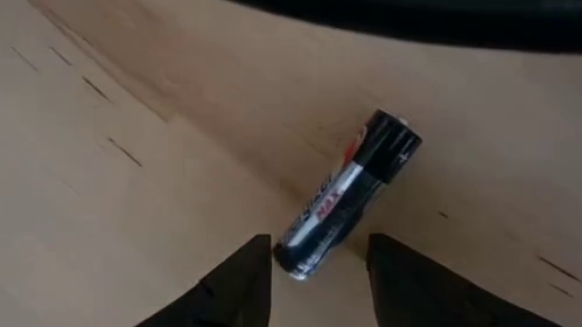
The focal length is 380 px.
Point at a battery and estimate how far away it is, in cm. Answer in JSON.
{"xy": [379, 152], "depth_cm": 9.4}
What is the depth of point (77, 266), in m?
0.133
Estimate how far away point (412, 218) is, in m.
0.106
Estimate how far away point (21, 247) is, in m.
0.137
